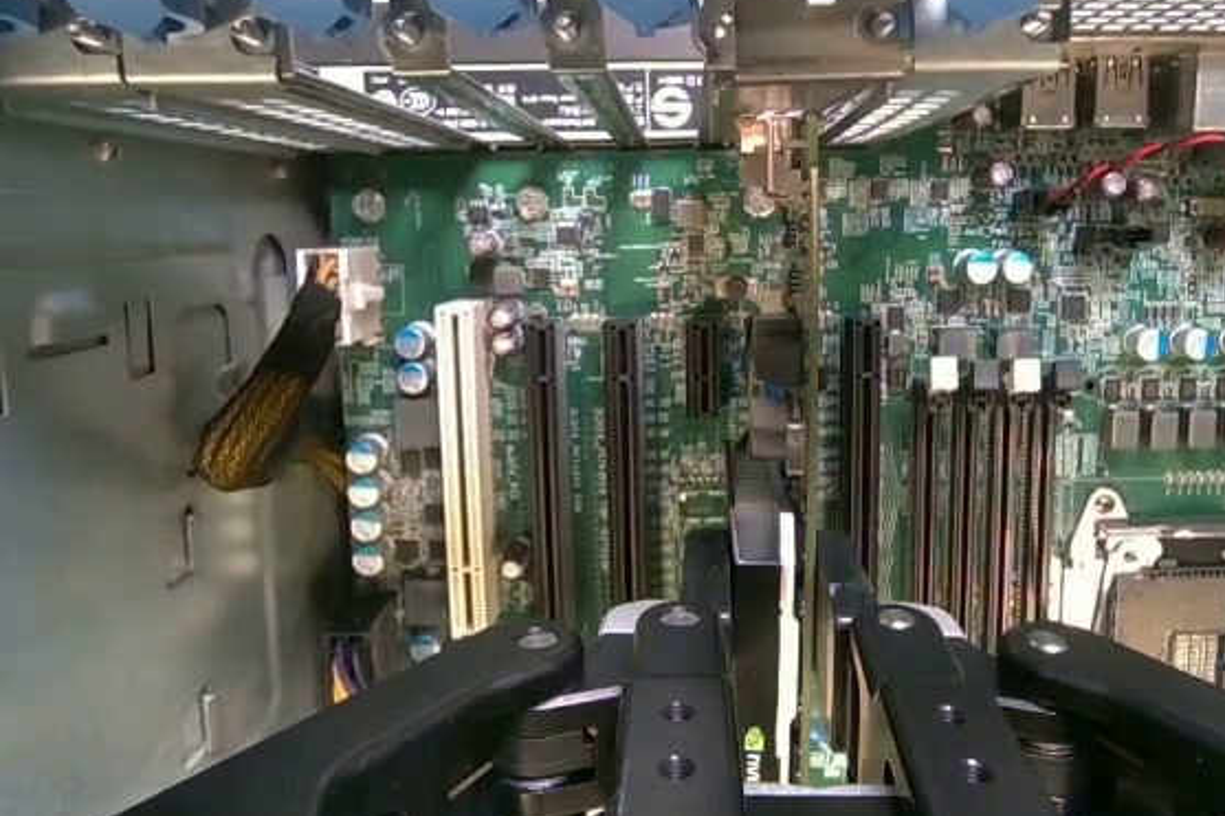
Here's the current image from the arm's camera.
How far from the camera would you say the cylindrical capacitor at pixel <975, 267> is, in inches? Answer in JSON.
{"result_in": 8.5}
